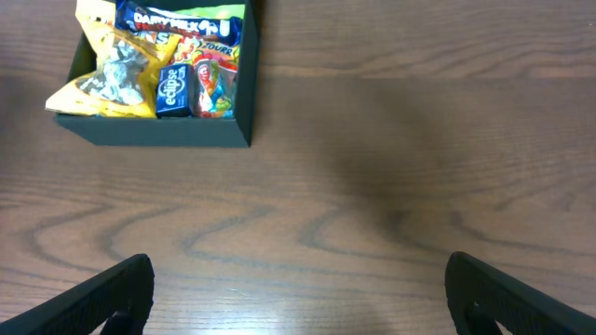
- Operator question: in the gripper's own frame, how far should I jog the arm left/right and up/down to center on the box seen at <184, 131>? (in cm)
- Left: 12.5 cm; down: 3.4 cm.
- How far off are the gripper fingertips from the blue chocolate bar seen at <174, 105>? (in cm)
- ~29.1 cm.
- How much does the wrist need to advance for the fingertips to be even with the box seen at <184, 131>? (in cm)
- ~24.9 cm.
